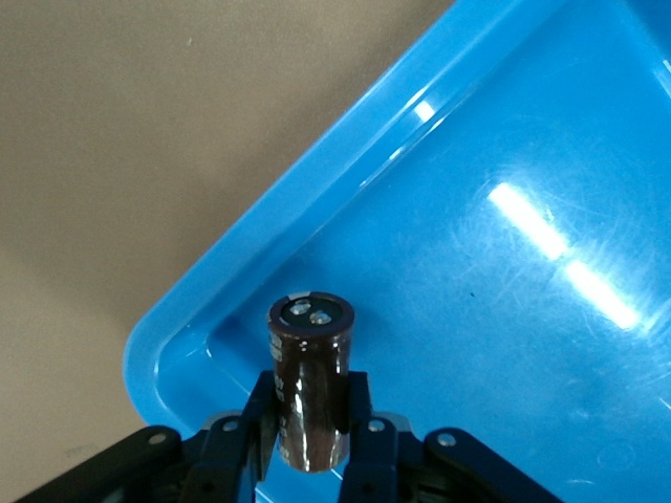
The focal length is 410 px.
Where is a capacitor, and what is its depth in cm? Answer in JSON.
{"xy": [310, 377], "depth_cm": 13.2}
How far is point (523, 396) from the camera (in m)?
0.180
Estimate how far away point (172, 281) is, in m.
0.181
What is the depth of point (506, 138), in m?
0.152
